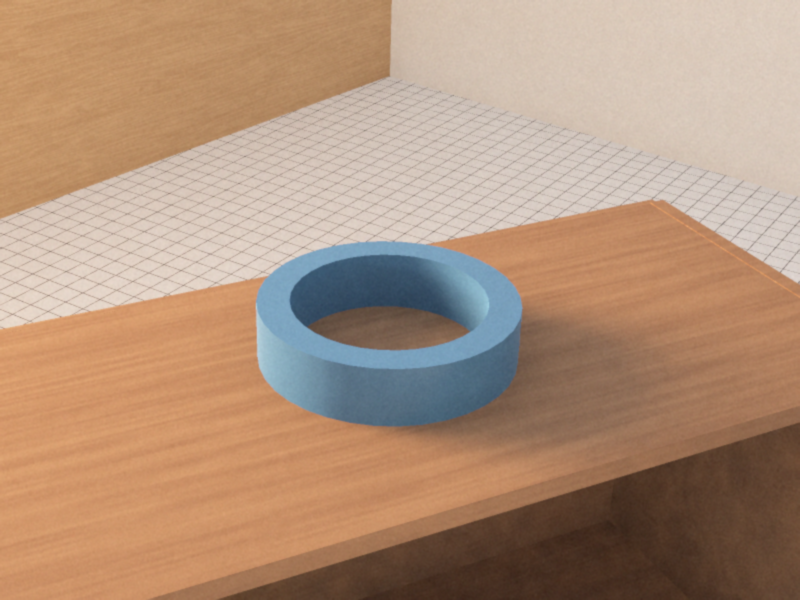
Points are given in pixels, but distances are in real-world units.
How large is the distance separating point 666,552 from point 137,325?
322 mm

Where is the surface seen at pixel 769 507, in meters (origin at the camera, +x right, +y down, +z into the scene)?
(0.172, 0.096, 0.598)

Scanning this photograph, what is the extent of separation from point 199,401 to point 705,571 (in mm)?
311

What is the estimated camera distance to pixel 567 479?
437 mm

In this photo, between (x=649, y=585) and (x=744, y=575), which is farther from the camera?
(x=649, y=585)

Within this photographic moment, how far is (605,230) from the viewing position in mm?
606

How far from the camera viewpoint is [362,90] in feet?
14.290

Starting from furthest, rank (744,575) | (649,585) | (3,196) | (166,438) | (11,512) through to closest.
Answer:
(3,196), (649,585), (744,575), (166,438), (11,512)

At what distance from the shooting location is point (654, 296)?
55.0cm

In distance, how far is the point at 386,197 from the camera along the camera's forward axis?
358.4 cm

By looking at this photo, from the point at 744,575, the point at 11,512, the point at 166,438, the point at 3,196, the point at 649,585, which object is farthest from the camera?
the point at 3,196

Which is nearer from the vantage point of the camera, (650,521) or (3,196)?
(650,521)

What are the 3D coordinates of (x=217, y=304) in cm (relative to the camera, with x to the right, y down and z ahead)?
(-7.6, 0.2, 53.3)

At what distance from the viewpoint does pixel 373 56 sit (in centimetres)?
438.9

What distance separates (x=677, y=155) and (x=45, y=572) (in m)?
3.648

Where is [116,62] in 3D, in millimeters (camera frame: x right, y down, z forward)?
(-776, -650, 3526)

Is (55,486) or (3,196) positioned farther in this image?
(3,196)

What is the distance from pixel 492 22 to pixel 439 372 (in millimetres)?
3805

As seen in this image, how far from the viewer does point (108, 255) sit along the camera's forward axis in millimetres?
3225

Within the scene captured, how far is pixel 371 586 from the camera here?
2.182 feet

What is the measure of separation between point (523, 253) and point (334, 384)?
0.159 m

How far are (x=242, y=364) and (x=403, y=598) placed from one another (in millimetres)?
226

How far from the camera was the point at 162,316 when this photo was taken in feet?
1.715
